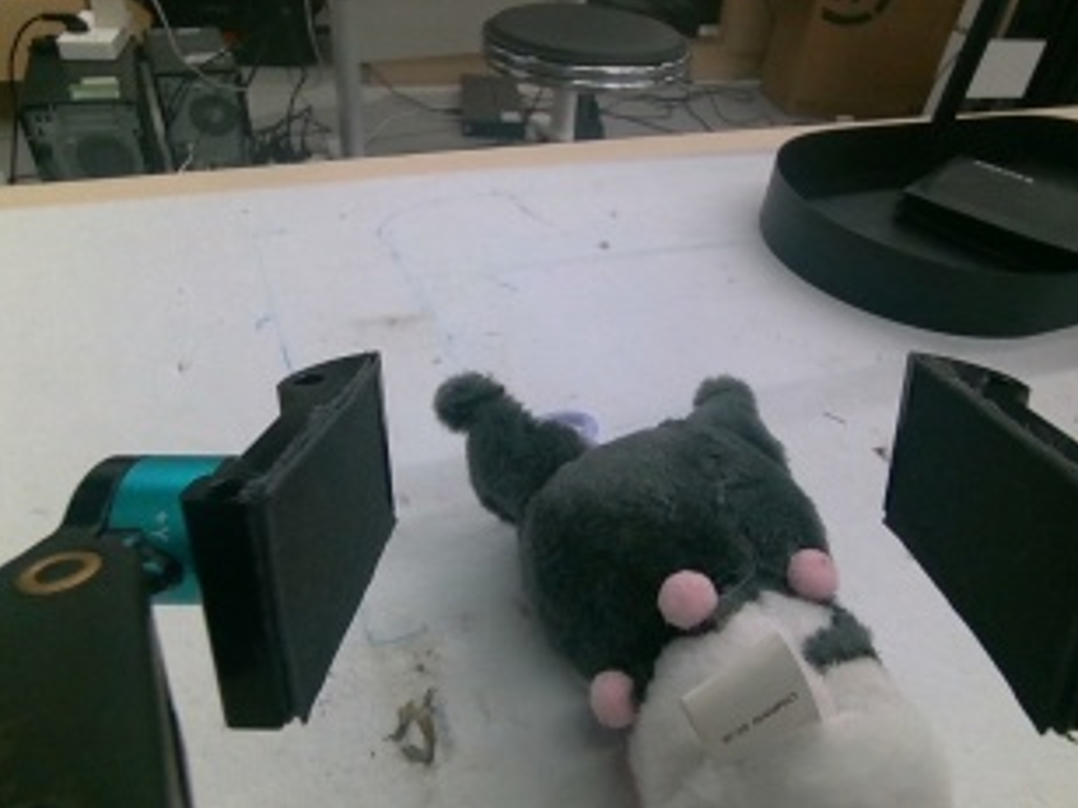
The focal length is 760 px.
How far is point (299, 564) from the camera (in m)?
0.076
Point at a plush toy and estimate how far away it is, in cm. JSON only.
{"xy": [680, 568], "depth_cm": 14.2}
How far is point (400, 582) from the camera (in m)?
0.191
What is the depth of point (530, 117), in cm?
209.1
